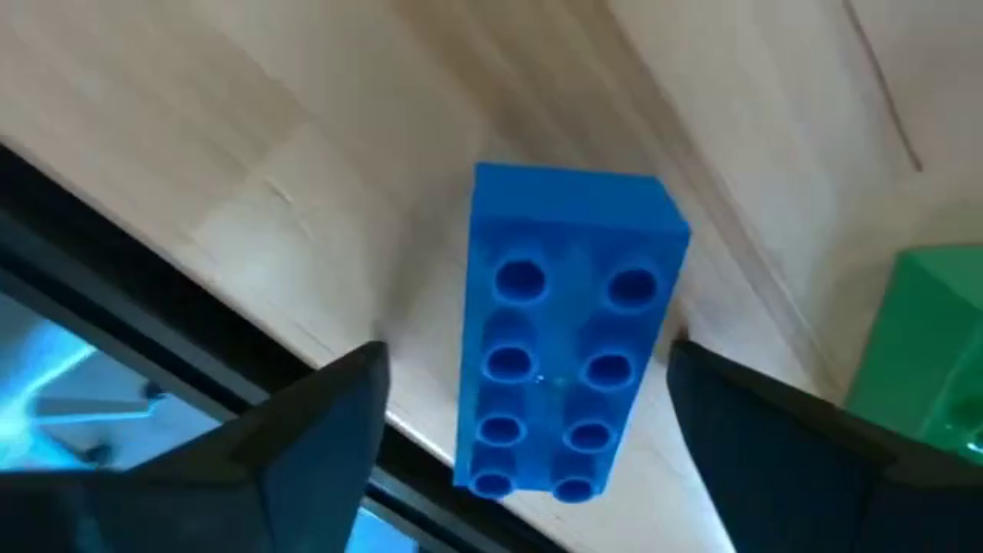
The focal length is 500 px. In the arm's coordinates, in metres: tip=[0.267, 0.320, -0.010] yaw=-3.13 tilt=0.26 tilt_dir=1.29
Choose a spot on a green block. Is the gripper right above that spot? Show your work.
Green block: pixel (922, 354)
Going straight down, the gripper lands at: (538, 356)
Offset right in the picture ≈ 0.072 m
Offset up in the picture ≈ 0.012 m
Picture right, in the arm's axes = (cos(yaw), sin(yaw)) = (cos(-3.13), sin(-3.13)) = (-1.000, -0.012)
Picture up, in the arm's axes = (-sin(yaw), cos(yaw)) = (0.012, -1.000)
Move = offset right × picture right + offset up × picture up = 0.072 × (-1.000, -0.012) + 0.012 × (0.012, -1.000) = (-0.072, -0.013) m
Target = tip + move = (0.267, 0.320) + (-0.072, -0.013) = (0.195, 0.307) m
Distance to move = √((-0.072)² + (-0.013)²) = 0.073 m
Lined up (within 0.02 m)? 0.073 ≥ 0.02, so no
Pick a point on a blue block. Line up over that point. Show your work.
Blue block: pixel (569, 377)
Going straight down, the gripper lands at: (538, 356)
Offset right in the picture ≈ 0.005 m
Offset up in the picture ≈ 0.012 m (as if seen from straight overhead; perspective puts the point's pixel below the landing spot)
Picture right, in the arm's axes = (cos(yaw), sin(yaw)) = (cos(-3.13), sin(-3.13)) = (-1.000, -0.012)
Picture up, in the arm's axes = (-sin(yaw), cos(yaw)) = (0.012, -1.000)
Move = offset right × picture right + offset up × picture up = 0.005 × (-1.000, -0.012) + 0.012 × (0.012, -1.000) = (-0.005, -0.012) m
Target = tip + move = (0.267, 0.320) + (-0.005, -0.012) = (0.262, 0.308) m
Distance to move = √((-0.005)² + (-0.012)²) = 0.013 m
Lined up to begin with (within 0.02 m)? 0.013 < 0.02, so yes
